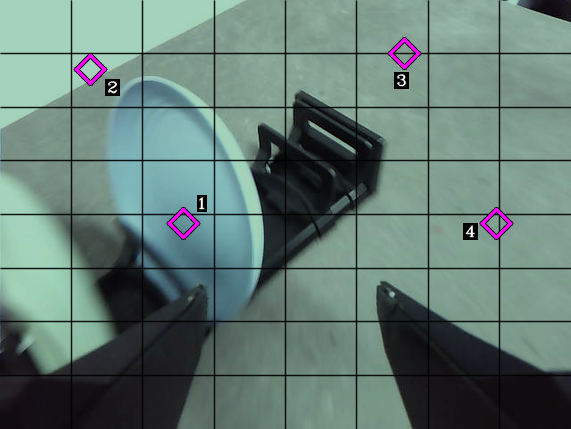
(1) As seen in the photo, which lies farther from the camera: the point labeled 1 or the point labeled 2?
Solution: the point labeled 2
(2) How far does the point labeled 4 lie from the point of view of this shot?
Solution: 408mm
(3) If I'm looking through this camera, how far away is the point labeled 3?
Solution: 597mm
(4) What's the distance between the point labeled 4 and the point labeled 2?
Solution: 580mm
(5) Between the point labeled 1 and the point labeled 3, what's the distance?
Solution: 436mm
